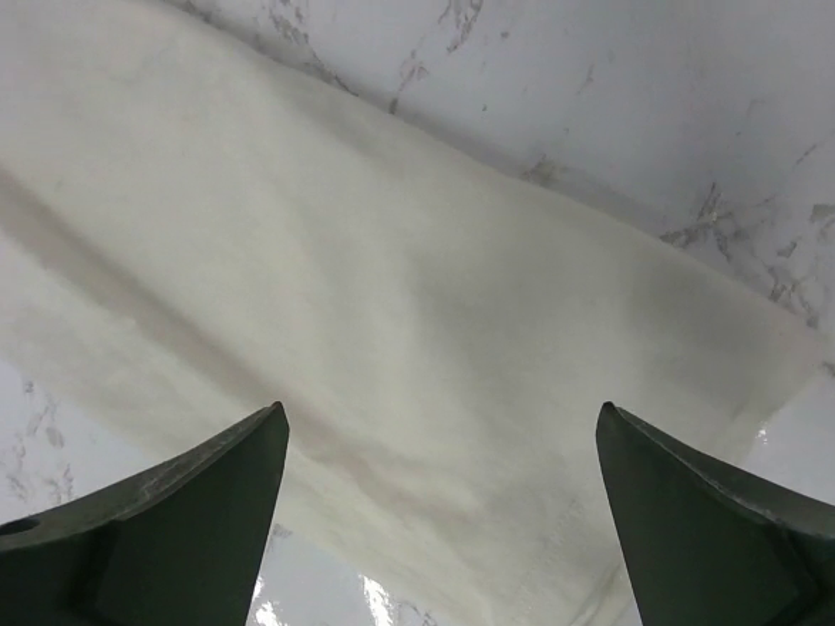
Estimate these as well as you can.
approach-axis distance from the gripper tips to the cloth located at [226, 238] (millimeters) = 93
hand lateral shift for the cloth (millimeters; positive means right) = -85
